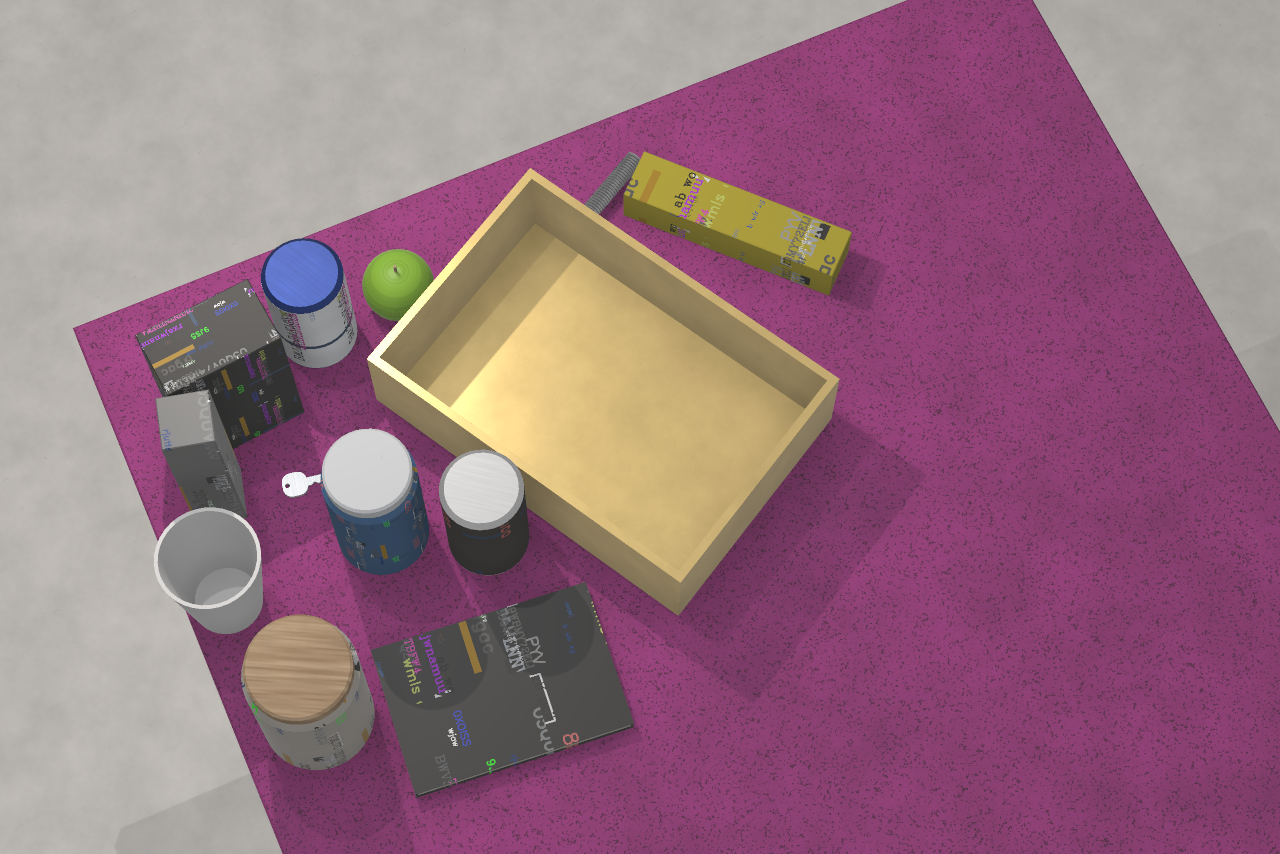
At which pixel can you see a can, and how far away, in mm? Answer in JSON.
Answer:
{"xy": [484, 512], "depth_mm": 1982}

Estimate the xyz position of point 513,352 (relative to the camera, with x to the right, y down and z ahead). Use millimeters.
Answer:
(-106, -62, 2159)

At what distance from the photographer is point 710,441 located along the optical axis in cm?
213.2

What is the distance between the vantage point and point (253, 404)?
81.66 inches

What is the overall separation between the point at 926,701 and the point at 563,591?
30.3 centimetres

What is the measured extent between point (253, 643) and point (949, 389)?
62.5 cm

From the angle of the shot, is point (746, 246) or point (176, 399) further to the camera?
point (746, 246)

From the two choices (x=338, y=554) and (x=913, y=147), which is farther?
(x=913, y=147)

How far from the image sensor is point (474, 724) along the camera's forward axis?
2034mm

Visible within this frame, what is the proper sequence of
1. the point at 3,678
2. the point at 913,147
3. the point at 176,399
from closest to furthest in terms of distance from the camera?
the point at 176,399, the point at 913,147, the point at 3,678

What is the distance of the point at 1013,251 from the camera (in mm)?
2199

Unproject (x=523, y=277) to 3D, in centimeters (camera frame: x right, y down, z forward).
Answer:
(-9.9, -12.7, 218.4)

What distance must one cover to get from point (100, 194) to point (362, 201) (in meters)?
0.309

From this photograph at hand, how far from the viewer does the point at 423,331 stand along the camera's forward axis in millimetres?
2121

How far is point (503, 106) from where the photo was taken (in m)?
3.085

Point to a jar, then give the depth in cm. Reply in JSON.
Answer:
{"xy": [308, 692], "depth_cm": 190.5}

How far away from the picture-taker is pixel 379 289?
6.982 ft

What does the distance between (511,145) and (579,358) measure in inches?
37.59

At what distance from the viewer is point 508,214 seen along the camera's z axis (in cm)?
212.8
